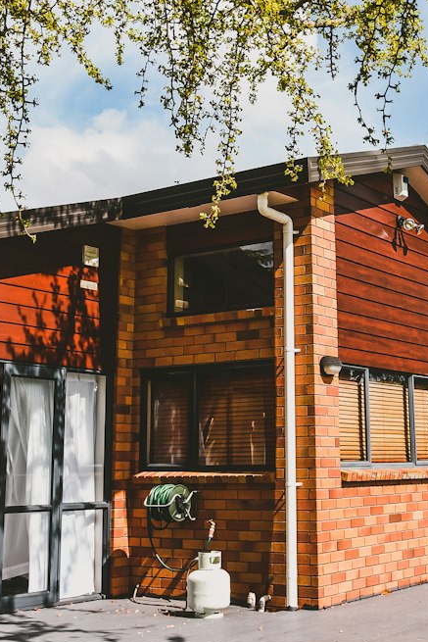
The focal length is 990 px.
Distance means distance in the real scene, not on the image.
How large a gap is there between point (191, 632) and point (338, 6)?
16.2 feet

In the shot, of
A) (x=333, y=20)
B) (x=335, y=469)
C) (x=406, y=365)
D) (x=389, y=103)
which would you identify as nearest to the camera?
(x=389, y=103)

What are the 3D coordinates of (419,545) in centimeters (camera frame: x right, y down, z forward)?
(223, 239, 1097)

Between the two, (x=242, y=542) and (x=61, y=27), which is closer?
(x=61, y=27)

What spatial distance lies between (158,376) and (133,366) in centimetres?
32

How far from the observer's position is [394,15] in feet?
20.7

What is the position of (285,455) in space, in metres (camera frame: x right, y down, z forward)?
(0.65, 1.17, 9.06)

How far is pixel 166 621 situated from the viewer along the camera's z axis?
865cm

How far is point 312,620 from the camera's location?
850 centimetres

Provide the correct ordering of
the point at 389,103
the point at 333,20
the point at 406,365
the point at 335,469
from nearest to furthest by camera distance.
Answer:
the point at 389,103
the point at 333,20
the point at 335,469
the point at 406,365

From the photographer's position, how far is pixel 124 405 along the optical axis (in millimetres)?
10423

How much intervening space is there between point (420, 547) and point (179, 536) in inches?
110

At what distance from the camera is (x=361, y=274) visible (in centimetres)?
1015

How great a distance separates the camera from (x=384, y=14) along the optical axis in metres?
6.22

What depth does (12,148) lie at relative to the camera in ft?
22.2

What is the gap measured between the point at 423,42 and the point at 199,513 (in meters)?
5.02

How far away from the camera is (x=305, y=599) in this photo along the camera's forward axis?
909 cm

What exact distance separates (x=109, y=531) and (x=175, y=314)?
7.20 feet

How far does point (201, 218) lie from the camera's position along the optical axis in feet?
31.0

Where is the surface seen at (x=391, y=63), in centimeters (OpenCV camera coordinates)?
(118, -171, 637)

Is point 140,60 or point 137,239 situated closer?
point 140,60

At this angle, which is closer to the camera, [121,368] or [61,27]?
[61,27]

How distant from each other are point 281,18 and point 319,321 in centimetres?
311
